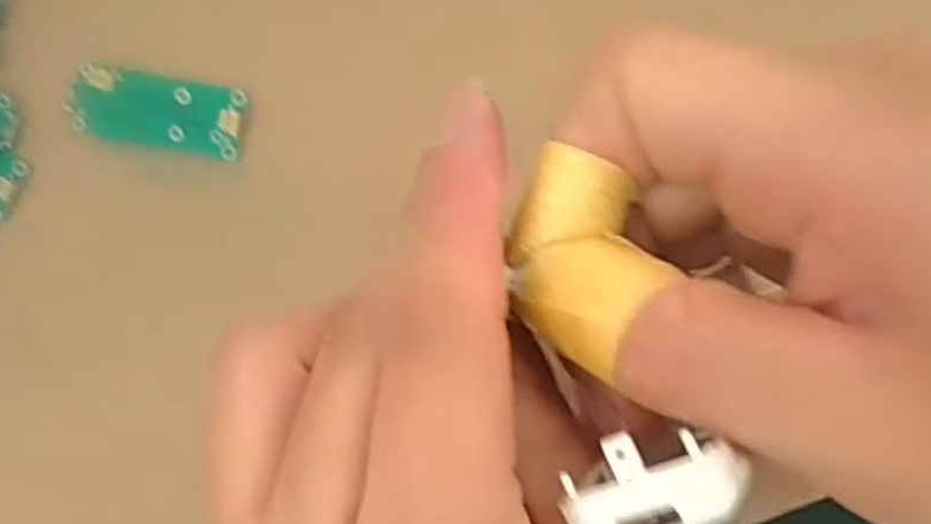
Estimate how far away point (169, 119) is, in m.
0.236
